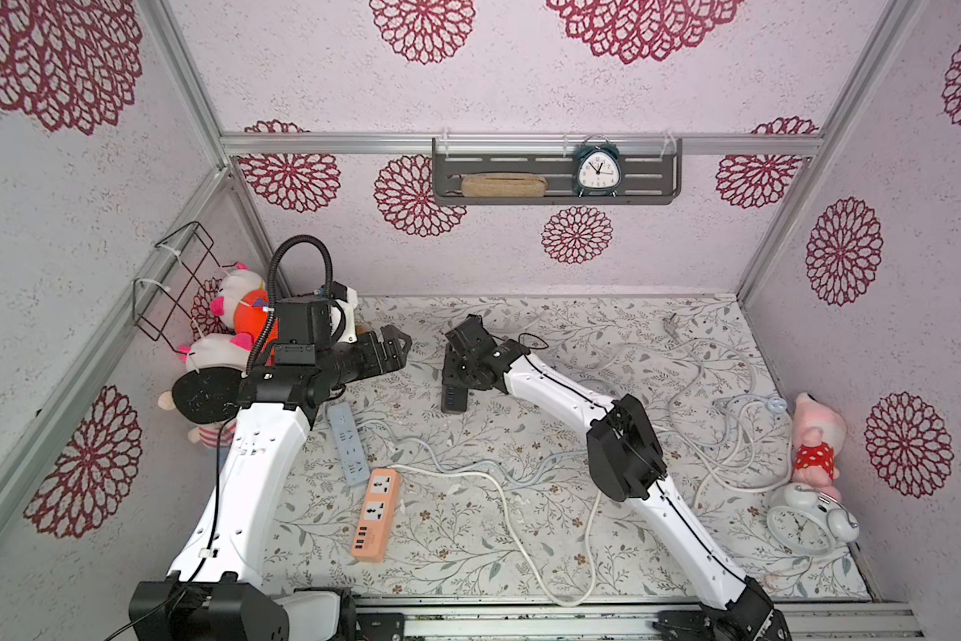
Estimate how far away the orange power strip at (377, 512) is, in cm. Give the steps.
Edges: (367, 558), (387, 467)
Real size: about 15.8 cm
Apparent size = sqrt((387 - 367)^2 + (558 - 467)^2) = 93 px
Focal length: about 480 px
Distance from the camera = focal length * real size / apparent size = 480 * 15.8 / 93 = 81.5 cm
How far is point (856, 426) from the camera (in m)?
0.91
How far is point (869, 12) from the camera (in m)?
0.79
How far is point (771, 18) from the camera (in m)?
0.80
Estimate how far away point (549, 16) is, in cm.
79.4
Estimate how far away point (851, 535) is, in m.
0.74
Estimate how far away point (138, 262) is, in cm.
75.9
